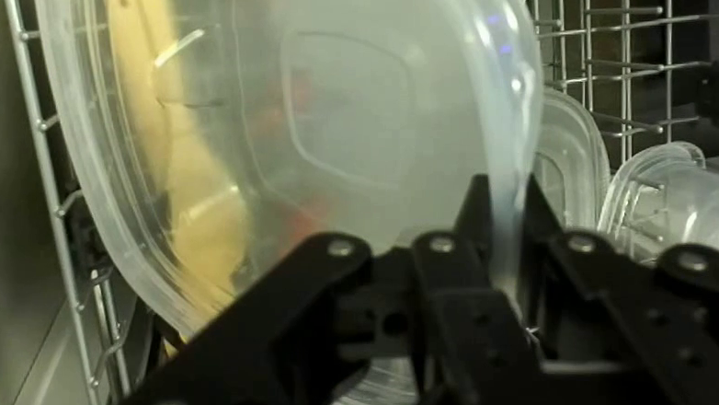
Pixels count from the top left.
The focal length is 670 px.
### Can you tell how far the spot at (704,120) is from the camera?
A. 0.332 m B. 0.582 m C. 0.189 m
B. 0.582 m

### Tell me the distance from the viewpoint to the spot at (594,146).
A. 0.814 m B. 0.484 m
B. 0.484 m

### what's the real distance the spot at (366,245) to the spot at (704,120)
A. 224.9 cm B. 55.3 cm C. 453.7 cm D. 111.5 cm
B. 55.3 cm

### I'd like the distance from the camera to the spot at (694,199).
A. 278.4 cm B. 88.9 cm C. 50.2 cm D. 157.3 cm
C. 50.2 cm

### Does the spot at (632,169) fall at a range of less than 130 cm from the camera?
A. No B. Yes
B. Yes

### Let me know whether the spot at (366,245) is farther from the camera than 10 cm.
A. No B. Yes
B. Yes

